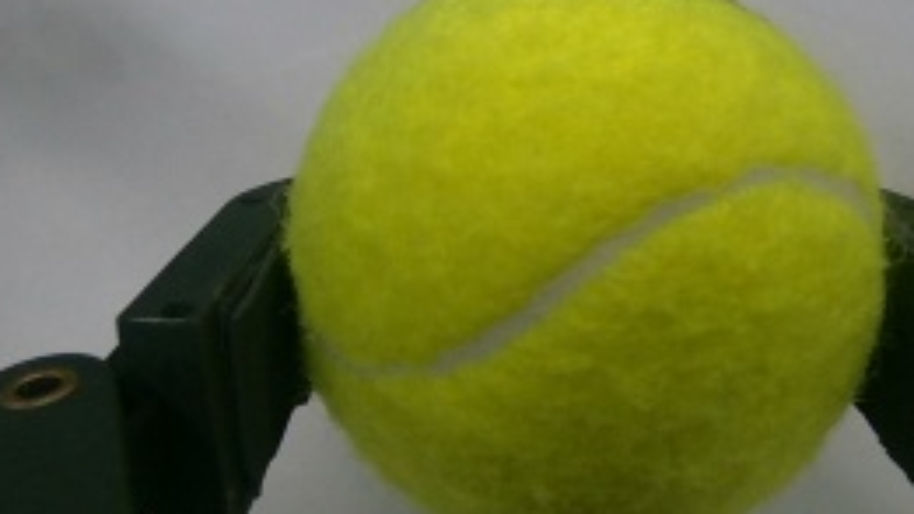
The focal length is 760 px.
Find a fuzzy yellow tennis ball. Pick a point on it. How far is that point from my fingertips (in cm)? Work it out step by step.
Where the fingertips would meet: pixel (566, 267), depth ≈ 11.2 cm
Fuzzy yellow tennis ball: pixel (583, 232), depth ≈ 5.3 cm
Ahead = object depth − fingertip depth = 5.3 − 11.2 = -5.9 cm
Right of the fingertips ≈ -0.4 cm
Down from the fingertips ≈ -0.7 cm
Straight-line distance = √(ahead² + right² + down²) = √((-5.9)² + (-0.4)² + (-0.7)²) = 6.0 cm
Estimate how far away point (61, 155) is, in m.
0.20
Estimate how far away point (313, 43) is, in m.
0.23
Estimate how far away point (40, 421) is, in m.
0.06
